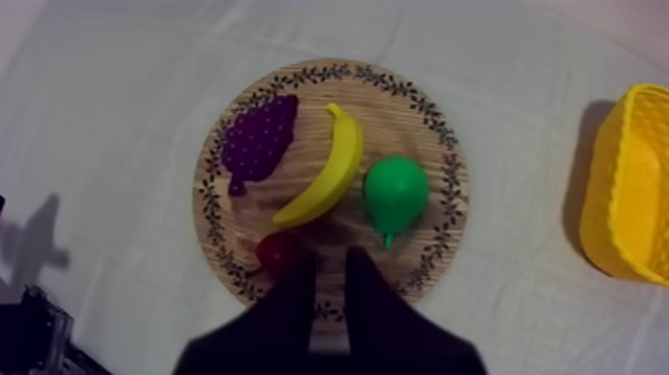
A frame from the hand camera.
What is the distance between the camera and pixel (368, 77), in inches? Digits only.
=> 17
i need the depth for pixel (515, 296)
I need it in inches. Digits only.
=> 15
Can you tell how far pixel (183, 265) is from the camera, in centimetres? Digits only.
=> 41
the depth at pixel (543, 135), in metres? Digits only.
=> 0.42
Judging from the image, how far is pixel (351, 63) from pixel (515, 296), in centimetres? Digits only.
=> 33
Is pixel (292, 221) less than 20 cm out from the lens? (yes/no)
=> No
